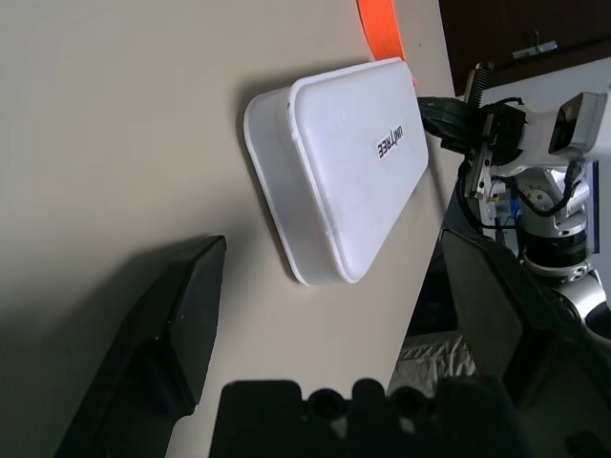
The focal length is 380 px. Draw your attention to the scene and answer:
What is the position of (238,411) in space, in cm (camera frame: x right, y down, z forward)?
(-1.1, 3.0, 6.2)

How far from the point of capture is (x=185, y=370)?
0.084 metres

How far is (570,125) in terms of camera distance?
0.981 feet

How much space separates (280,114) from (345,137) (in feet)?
0.129

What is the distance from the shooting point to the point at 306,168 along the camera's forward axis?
0.141 metres

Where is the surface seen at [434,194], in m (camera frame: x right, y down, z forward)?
(0.160, -0.046, 0.471)

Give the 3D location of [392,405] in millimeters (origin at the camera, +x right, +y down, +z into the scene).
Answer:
(14, 29, 62)

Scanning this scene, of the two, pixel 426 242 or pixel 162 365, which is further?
pixel 426 242

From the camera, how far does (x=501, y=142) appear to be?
360 mm

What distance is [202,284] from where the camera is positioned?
10.2 cm

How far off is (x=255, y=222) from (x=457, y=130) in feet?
0.959

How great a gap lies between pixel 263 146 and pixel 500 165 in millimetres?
307

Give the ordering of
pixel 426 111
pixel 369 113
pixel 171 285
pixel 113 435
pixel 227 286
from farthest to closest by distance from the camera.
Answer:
pixel 426 111 → pixel 369 113 → pixel 227 286 → pixel 171 285 → pixel 113 435

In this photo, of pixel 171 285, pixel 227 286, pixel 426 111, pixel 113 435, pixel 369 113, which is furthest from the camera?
pixel 426 111

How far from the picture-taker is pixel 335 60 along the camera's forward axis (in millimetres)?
234

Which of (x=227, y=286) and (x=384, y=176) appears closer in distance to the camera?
(x=227, y=286)

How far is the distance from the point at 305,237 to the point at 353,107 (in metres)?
0.067

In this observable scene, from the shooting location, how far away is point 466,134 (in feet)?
1.226

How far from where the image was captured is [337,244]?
0.504 ft

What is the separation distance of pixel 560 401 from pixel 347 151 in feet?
0.395

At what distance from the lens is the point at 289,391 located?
6.5cm

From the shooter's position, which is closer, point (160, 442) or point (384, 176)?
point (160, 442)
